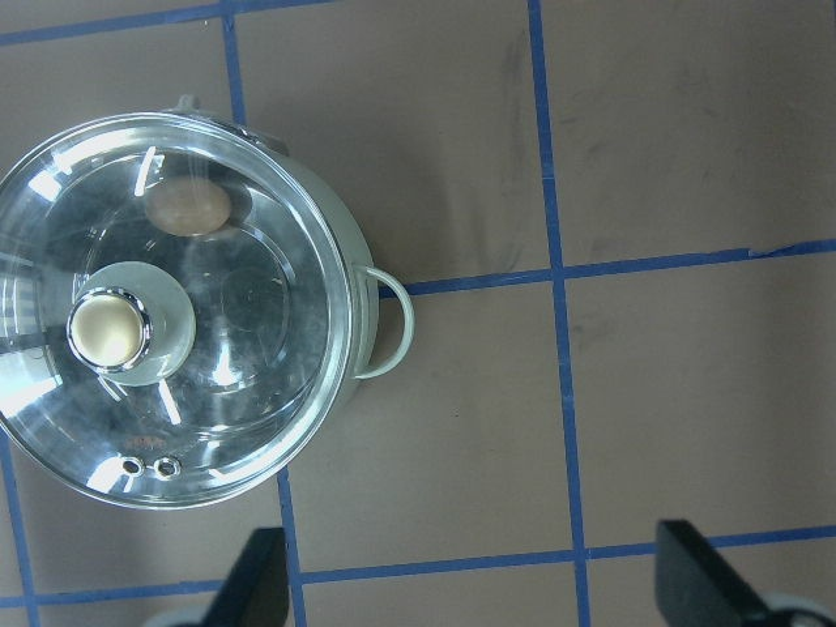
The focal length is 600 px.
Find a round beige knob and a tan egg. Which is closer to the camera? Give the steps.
Round beige knob: pixel (109, 333), depth: about 30.5 cm
Tan egg: pixel (187, 205), depth: about 41.7 cm
Depths: 30.5 < 41.7
Closer to the camera: round beige knob
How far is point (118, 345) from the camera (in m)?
0.31
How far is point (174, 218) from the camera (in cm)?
42.0
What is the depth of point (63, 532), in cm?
52.1
